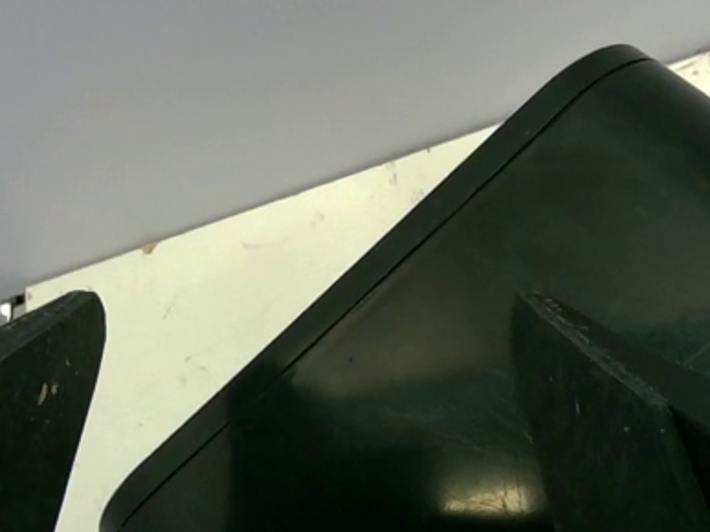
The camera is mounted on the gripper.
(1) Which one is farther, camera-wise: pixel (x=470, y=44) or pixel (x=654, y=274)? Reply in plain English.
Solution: Pixel (x=470, y=44), by depth.
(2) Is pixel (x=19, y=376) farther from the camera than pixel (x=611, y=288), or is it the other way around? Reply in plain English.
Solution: The farther one is pixel (x=611, y=288).
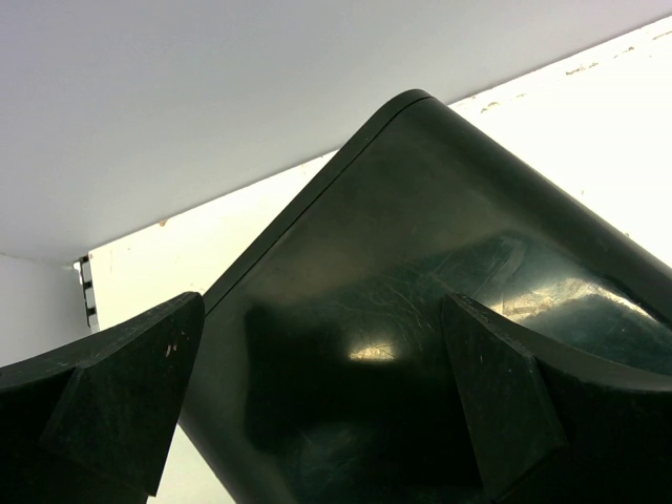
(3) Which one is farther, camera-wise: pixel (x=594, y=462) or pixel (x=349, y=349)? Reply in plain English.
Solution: Pixel (x=349, y=349), by depth.
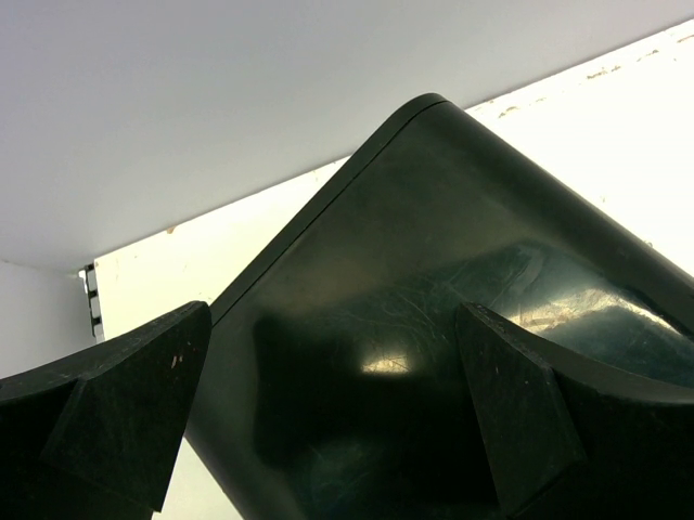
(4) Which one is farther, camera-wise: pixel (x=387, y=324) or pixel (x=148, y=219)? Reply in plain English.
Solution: Pixel (x=148, y=219), by depth.
